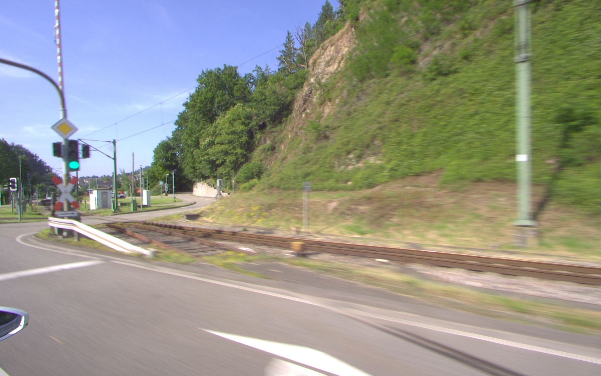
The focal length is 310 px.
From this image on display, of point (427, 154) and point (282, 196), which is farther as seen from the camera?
point (282, 196)

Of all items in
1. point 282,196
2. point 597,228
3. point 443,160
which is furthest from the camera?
point 282,196

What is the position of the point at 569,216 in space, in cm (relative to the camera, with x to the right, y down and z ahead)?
(848, 70, 970)

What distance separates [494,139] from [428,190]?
3879 millimetres

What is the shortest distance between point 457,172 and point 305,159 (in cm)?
1289

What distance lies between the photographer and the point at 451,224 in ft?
38.0

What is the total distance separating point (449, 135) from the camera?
1671 cm

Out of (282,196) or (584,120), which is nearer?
(584,120)

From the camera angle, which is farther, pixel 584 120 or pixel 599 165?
pixel 584 120

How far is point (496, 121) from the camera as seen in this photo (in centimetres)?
1522

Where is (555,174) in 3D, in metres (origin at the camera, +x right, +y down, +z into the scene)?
(9.42, -0.67, 11.37)

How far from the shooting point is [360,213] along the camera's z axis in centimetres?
1479

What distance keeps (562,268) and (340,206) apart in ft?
32.3

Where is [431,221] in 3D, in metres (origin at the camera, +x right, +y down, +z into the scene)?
(5.16, 1.06, 12.16)

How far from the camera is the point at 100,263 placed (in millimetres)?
7253

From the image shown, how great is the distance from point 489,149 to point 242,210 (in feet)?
48.4

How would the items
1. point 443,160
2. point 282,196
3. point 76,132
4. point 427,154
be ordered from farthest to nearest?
point 282,196, point 427,154, point 443,160, point 76,132

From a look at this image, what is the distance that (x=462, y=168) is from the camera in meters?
14.4

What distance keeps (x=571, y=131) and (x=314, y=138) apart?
718 inches

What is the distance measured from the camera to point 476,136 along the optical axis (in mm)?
15111

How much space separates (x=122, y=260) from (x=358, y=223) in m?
9.57

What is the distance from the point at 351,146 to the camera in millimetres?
21242

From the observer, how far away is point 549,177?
11461mm
